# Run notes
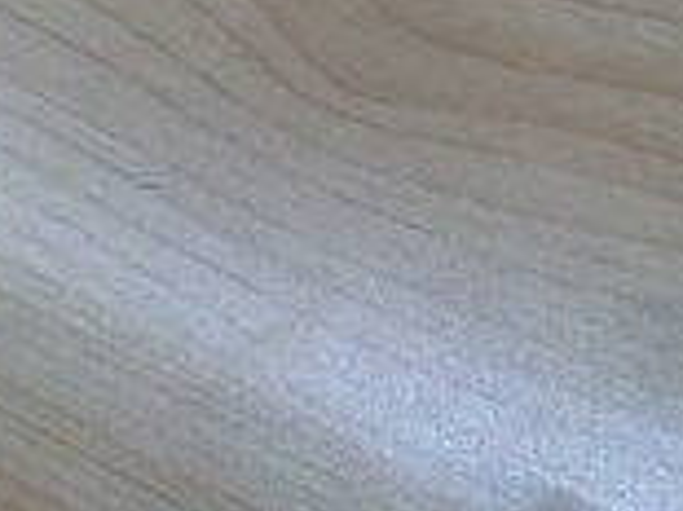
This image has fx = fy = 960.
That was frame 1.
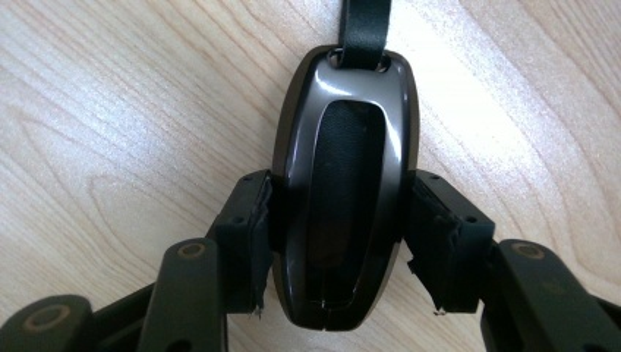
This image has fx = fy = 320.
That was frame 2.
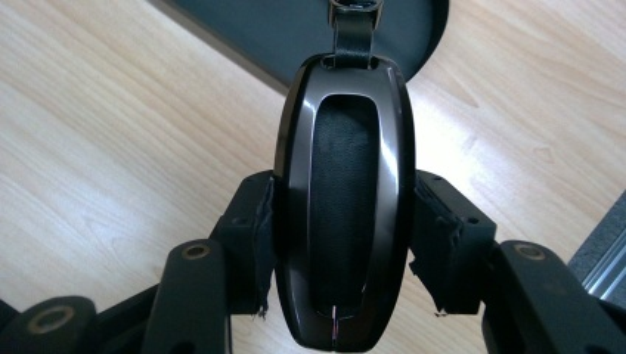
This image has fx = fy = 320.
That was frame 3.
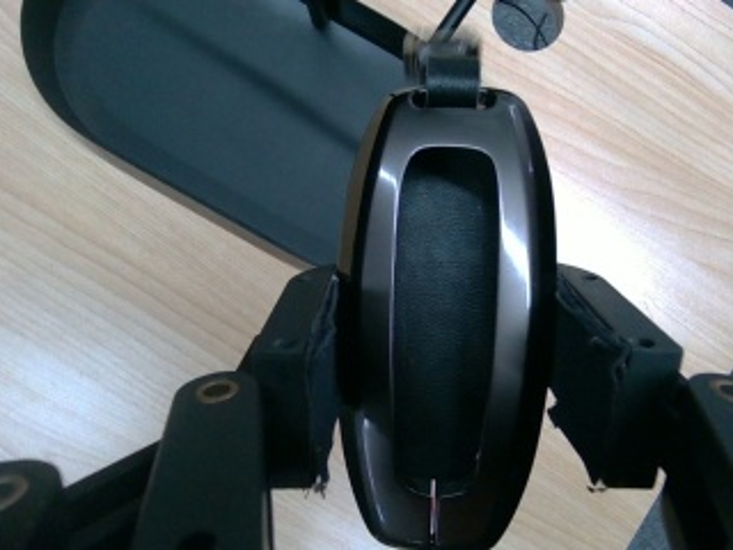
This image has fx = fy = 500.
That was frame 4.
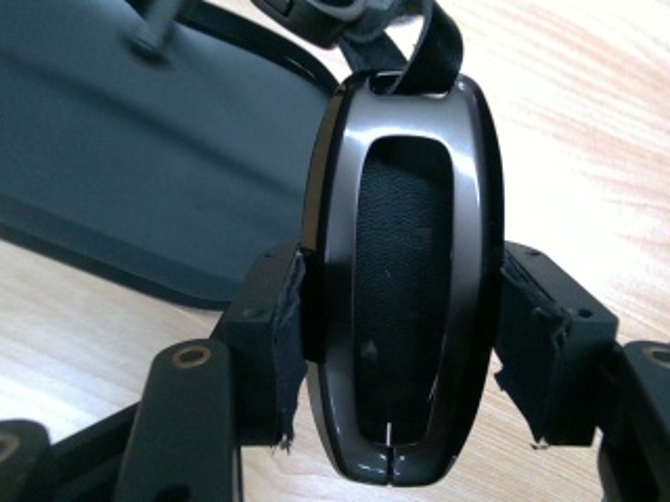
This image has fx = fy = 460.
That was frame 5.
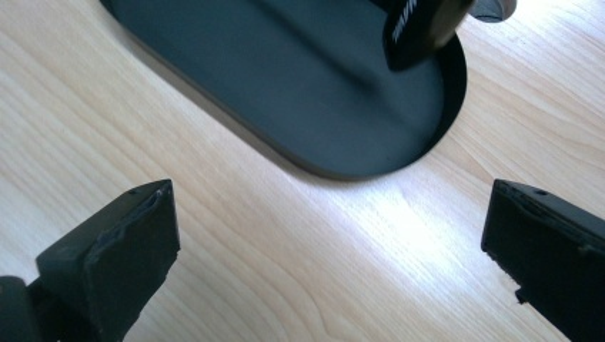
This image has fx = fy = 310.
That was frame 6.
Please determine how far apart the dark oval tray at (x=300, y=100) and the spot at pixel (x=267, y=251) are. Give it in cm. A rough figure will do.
11

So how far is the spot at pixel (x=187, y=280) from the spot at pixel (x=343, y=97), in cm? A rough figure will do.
17

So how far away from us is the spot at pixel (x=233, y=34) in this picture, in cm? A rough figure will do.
24

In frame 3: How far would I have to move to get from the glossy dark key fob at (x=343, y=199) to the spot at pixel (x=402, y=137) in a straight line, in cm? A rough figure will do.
2

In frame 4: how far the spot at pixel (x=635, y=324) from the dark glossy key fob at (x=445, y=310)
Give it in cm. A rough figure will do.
3

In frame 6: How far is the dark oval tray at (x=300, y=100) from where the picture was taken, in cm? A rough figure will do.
24

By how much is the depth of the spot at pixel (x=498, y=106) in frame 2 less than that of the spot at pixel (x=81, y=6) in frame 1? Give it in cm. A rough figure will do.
5

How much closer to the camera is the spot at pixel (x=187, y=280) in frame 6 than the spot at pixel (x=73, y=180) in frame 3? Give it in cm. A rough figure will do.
6

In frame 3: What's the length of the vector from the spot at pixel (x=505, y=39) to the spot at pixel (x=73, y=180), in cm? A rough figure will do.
39

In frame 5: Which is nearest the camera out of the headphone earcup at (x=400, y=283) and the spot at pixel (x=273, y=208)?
headphone earcup at (x=400, y=283)

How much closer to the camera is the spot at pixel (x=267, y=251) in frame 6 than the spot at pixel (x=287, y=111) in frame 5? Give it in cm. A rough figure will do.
5

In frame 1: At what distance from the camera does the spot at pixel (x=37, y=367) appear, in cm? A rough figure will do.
13

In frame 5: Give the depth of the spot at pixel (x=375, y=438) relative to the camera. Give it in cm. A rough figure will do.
10

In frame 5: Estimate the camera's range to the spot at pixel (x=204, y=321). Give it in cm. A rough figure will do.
27

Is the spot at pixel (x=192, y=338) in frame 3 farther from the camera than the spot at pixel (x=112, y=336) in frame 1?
nope

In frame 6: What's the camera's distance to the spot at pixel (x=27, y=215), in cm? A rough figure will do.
21

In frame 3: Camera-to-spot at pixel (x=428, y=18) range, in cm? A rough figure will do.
27

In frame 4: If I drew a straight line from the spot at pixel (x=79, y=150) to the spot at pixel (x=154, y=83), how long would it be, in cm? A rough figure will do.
7

